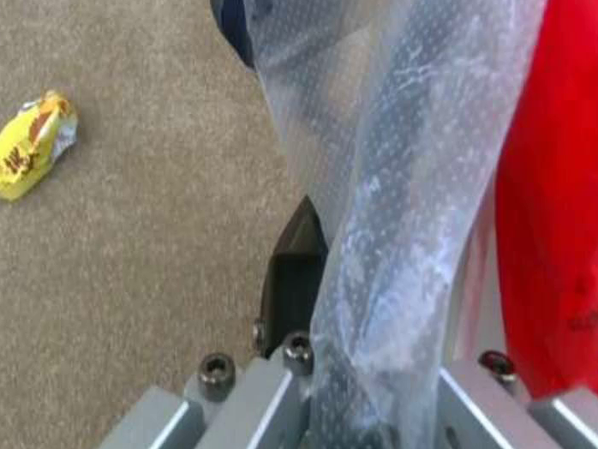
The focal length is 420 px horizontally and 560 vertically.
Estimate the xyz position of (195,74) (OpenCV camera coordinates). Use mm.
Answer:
(-118, -127, 477)

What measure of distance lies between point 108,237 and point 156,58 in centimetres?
17.4

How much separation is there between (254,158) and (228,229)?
69mm

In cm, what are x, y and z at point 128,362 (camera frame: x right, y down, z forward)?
(-14.8, 9.0, 35.5)

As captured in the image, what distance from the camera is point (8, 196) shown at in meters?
0.378

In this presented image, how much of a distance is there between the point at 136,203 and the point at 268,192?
0.132 metres

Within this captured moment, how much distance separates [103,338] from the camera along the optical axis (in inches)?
14.16

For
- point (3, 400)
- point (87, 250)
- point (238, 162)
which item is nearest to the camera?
point (3, 400)

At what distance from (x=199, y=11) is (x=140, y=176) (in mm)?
187

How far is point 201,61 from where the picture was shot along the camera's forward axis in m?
0.486

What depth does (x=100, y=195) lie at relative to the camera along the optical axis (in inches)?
16.06

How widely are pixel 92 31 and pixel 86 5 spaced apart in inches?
1.32

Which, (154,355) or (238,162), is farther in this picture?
(238,162)

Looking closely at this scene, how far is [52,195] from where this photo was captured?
400 mm

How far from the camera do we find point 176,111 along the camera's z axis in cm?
45.5

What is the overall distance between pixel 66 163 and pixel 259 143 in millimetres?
197

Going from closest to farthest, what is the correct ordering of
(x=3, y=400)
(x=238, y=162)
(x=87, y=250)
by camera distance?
(x=3, y=400), (x=87, y=250), (x=238, y=162)

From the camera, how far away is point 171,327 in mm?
372

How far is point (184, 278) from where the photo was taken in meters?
0.390

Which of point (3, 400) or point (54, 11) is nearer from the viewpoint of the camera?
point (3, 400)

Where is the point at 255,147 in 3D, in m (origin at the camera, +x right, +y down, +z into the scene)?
(-0.047, -0.062, 0.453)

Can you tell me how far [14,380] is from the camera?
13.25 inches

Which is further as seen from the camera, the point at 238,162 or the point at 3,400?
the point at 238,162
